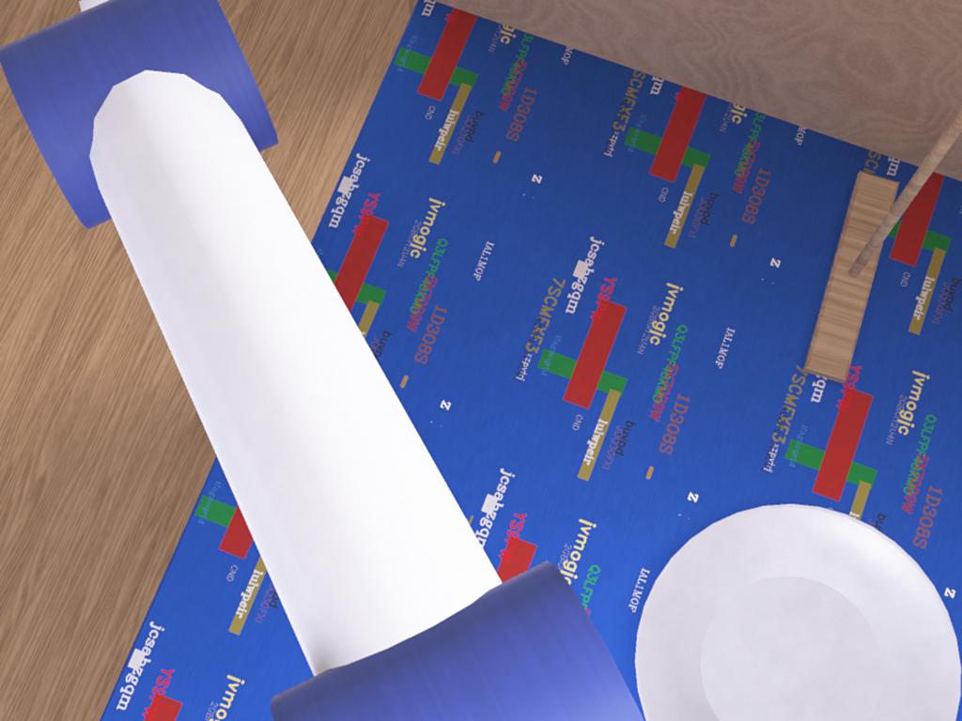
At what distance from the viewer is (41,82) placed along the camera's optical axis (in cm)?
70.0

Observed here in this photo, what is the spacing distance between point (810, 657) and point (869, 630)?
0.045m

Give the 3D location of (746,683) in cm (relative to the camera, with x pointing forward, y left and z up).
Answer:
(102.0, -18.0, -22.0)

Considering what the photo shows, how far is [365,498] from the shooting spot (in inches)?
20.99

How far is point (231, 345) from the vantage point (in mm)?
591

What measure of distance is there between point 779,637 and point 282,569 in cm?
57.1

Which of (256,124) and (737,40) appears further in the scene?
(737,40)

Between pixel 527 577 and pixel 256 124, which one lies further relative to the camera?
pixel 256 124

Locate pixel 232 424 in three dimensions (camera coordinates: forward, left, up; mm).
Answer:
(577, 95, -25)

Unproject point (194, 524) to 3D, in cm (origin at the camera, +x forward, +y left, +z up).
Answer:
(105.7, 20.1, -11.5)

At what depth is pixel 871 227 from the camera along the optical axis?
110.2 cm

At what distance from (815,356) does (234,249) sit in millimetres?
570

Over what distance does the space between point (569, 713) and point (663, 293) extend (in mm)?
666

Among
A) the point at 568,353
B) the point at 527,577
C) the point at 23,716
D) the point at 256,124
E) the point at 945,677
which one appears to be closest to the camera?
the point at 527,577

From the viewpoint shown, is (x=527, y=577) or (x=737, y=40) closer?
(x=527, y=577)

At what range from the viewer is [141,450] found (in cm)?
200.4

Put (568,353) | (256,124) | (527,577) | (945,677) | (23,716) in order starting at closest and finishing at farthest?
(527,577) → (256,124) → (945,677) → (568,353) → (23,716)

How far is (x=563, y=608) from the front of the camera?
0.480 meters

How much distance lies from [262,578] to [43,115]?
442mm

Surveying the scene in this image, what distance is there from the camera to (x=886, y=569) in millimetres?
1027

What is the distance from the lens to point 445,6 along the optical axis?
3.830ft

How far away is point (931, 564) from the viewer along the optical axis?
104.6cm

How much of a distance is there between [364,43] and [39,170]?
19.45 inches
